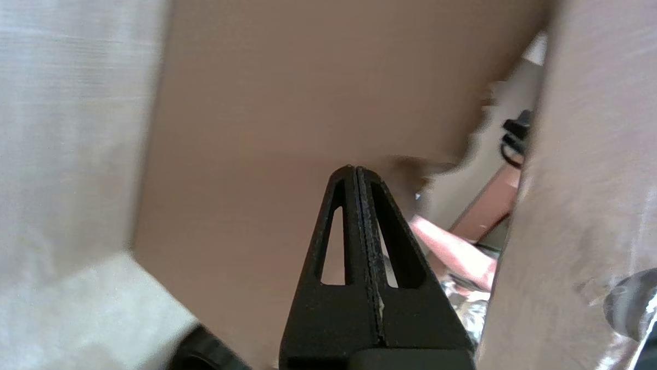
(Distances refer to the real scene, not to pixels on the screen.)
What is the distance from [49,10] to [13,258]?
127 millimetres

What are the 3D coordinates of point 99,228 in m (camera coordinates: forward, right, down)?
(0.215, -0.141, 0.027)

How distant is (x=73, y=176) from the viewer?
0.18 metres

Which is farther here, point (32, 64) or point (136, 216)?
point (136, 216)

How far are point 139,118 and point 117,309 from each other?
0.609 feet

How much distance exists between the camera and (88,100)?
0.522 feet

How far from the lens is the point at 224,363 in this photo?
0.42 m

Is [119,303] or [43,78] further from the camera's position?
[119,303]

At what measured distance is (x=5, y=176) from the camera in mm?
148

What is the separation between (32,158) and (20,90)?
34 millimetres

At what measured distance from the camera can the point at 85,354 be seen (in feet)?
0.95

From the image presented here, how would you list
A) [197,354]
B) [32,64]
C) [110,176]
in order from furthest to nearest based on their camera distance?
1. [197,354]
2. [110,176]
3. [32,64]

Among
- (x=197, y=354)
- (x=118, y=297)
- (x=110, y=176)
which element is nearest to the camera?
(x=110, y=176)

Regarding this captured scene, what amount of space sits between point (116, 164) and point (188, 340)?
314 millimetres

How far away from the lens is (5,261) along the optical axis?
6.84 inches

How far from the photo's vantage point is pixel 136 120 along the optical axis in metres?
0.19

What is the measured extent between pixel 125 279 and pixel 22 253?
0.326 feet

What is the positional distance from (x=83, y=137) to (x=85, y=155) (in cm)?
1.1

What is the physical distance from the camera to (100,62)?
0.504 feet

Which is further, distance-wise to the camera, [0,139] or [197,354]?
[197,354]

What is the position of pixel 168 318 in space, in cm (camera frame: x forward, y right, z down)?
(38.4, -17.6, 14.6)

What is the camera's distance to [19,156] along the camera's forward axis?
0.15 meters

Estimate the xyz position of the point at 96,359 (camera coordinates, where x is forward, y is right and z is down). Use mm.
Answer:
(312, -209, 157)
